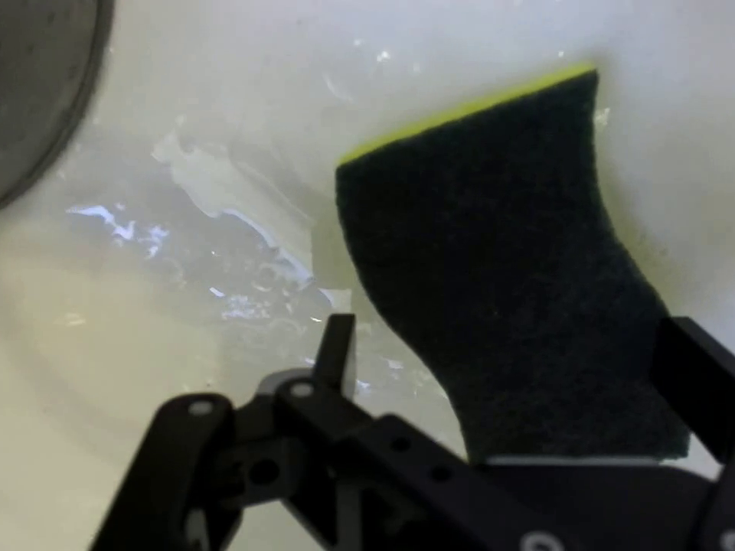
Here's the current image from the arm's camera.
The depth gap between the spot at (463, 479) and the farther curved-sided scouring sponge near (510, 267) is 6.6 cm.
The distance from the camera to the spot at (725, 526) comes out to 6.9 cm.
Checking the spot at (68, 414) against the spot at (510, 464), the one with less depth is the spot at (510, 464).
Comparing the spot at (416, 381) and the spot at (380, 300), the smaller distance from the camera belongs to the spot at (380, 300).
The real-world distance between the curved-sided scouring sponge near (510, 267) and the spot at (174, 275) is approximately 10.4 cm.
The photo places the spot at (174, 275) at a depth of 18.1 cm.
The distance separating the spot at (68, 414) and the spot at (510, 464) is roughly 16.5 cm.
